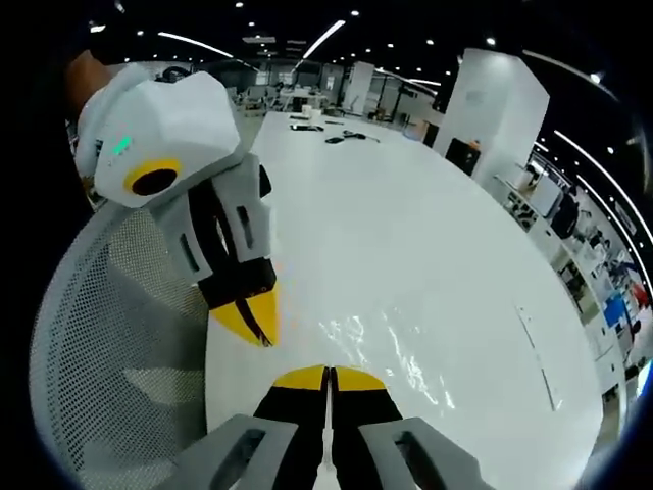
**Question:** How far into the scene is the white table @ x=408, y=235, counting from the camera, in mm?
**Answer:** 428 millimetres

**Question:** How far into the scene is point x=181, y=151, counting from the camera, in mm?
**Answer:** 65 millimetres

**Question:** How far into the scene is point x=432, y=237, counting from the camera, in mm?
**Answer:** 444 millimetres

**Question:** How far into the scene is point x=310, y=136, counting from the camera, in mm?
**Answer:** 811 millimetres

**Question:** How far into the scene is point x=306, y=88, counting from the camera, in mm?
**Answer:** 3889 millimetres

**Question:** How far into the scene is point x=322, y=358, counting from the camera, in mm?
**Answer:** 226 millimetres

